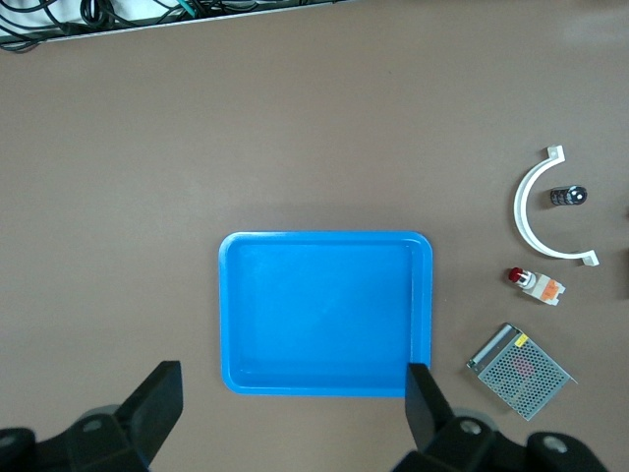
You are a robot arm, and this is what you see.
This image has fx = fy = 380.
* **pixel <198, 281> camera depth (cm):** 63.5
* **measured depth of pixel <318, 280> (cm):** 62.7
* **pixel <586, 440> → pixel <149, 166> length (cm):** 85.6
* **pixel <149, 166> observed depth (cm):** 62.5
